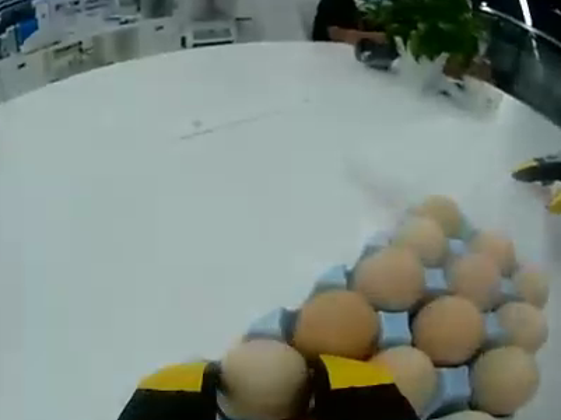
Along the camera's viewing axis, the surface at x=381, y=377 is 8.5 centimeters out.
Of the surface at x=491, y=353 and the surface at x=24, y=249, the one farther from the camera is the surface at x=24, y=249.
Looking at the surface at x=472, y=114 and the surface at x=39, y=114, the one further back is the surface at x=472, y=114.
